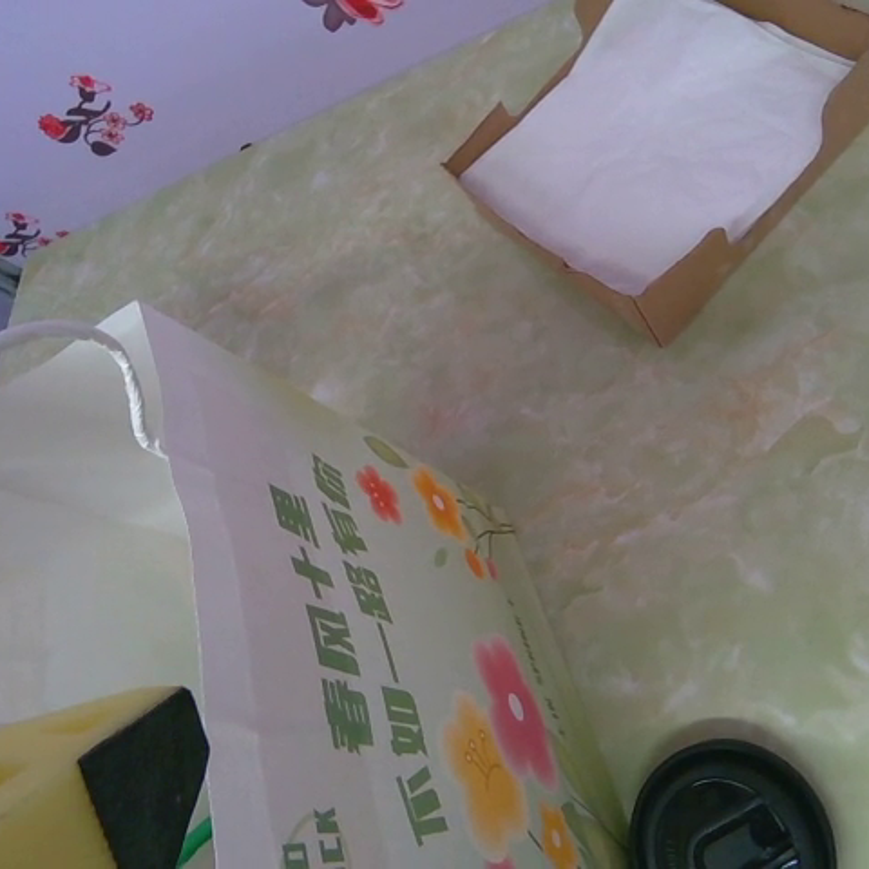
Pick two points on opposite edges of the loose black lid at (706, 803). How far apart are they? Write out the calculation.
Physical span ≈ 8.3 cm
Edge pixels: (636, 803), (822, 803)
Span in the image = 822 - 636 = 186 px
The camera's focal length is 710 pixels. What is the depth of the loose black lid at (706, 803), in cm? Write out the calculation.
Distance from the camera = focal length * physical span / span in the image = 710 * 8.3 / 186 = 31.7 cm
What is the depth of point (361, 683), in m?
0.21
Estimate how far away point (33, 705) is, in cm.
24.2
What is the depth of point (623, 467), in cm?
41.7
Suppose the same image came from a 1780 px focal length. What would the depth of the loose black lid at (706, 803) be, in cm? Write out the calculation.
Distance from the camera = focal length * physical span / span in the image = 1780 * 8.3 / 186 = 79.4 cm
